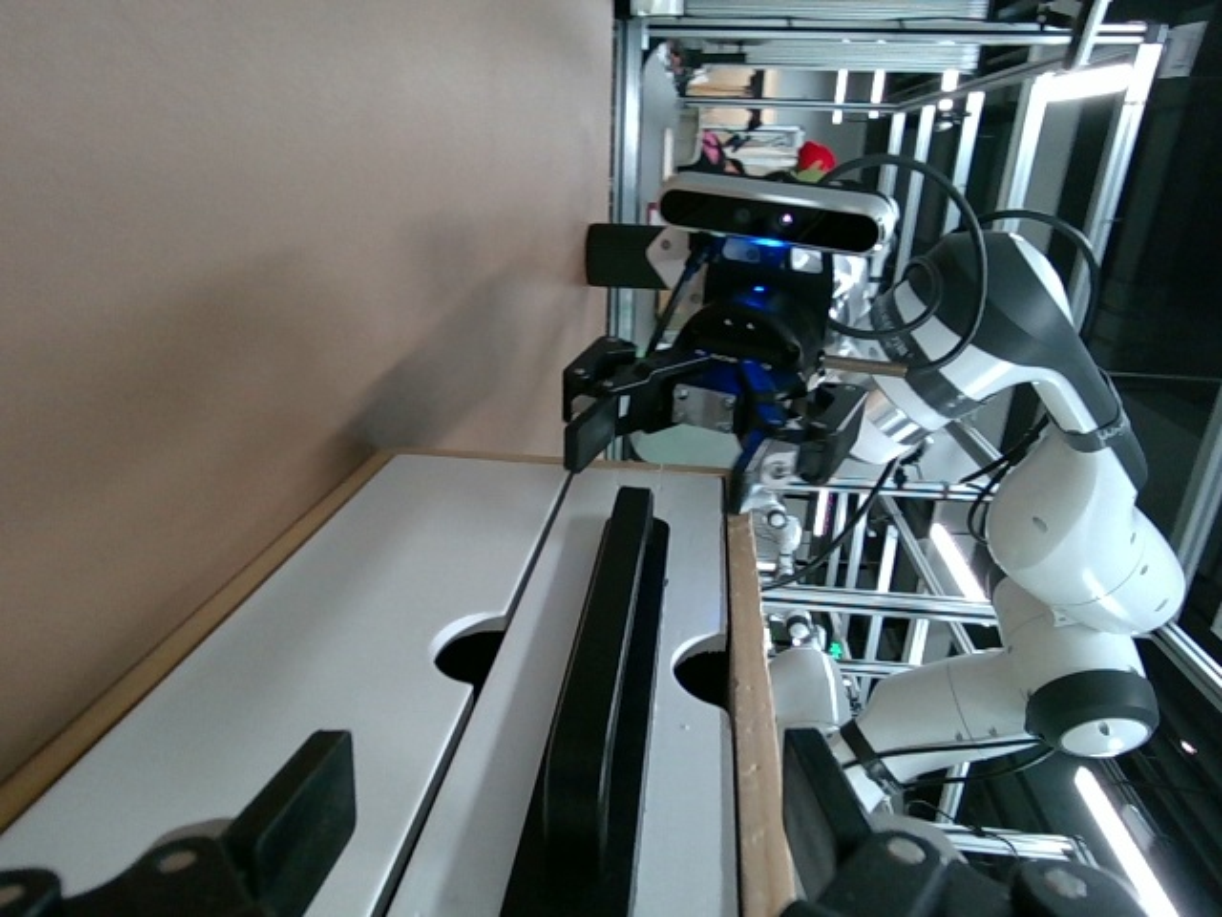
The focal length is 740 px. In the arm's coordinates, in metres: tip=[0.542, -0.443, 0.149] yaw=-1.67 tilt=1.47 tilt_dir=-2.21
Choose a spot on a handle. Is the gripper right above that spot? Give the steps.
Handle: at (608, 690)
Spot straight below the gripper: left of the picture
Error right in the picture ~ 0.030 m
Error up in the picture ~ -0.019 m
Picture right, in the arm's axes = (cos(yaw), sin(yaw)) = (cos(-1.67), sin(-1.67)) = (-0.099, -0.995)
Picture up, in the arm's axes = (-sin(yaw), cos(yaw)) = (0.995, -0.099)
Move = error right * picture right + error up * picture up = 0.030 * (-0.099, -0.995) + (-0.019) * (0.995, -0.099) = (-0.022, -0.028) m
Target = tip + move = (0.542, -0.443) + (-0.022, -0.028) = (0.520, -0.471) m
Length of the move = sqrt((-0.022)**2 + (-0.028)**2) = 0.036 m
Lined up (within 0.02 m)? 0.036 >= 0.02, so no
